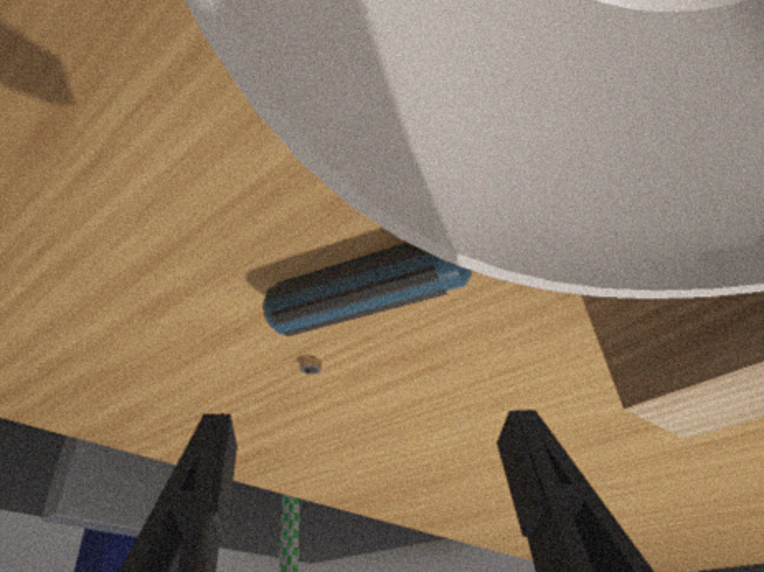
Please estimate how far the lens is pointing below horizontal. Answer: 36 deg
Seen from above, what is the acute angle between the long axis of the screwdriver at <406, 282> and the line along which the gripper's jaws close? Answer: 26 deg
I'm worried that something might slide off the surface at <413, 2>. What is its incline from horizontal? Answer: 45 deg
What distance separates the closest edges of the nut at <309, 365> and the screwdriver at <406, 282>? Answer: 48 mm
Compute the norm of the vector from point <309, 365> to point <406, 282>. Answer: 95 mm
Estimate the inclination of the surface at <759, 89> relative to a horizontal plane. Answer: 44 deg
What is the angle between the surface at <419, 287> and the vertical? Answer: 81 deg
